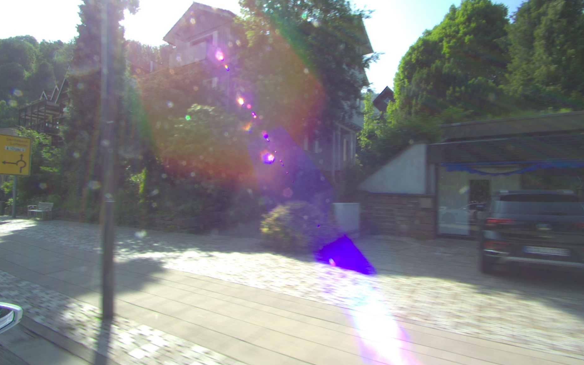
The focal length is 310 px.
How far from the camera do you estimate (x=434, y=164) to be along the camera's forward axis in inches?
411

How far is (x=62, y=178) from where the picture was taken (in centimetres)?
1886

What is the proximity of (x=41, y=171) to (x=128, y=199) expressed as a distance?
36.5ft

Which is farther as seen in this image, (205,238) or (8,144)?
(8,144)

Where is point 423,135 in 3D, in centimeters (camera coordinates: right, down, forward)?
(489, -167, 1141)

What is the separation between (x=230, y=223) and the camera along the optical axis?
38.1ft

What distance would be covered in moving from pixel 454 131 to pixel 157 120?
13.5m

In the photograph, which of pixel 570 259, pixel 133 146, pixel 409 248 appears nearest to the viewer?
pixel 570 259

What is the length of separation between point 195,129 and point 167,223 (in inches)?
138

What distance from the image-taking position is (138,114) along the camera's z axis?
1522 cm

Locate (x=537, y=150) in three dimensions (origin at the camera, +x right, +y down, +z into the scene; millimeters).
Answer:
(7078, -878, 8839)

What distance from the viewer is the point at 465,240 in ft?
32.5

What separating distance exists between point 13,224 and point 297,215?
39.8 feet

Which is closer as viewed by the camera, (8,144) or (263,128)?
(263,128)

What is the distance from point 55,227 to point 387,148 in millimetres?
12547

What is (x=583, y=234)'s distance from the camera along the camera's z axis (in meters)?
4.61

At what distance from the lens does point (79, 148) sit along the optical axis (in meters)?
18.2

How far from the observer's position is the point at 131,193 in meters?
14.0

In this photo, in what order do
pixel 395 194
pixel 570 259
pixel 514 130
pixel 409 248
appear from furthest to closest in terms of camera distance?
pixel 514 130 > pixel 395 194 > pixel 409 248 > pixel 570 259

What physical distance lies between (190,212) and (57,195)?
13516 millimetres

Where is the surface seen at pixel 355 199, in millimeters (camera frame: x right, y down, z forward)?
(2354, 623, 11502)

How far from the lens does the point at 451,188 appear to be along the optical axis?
1144 cm
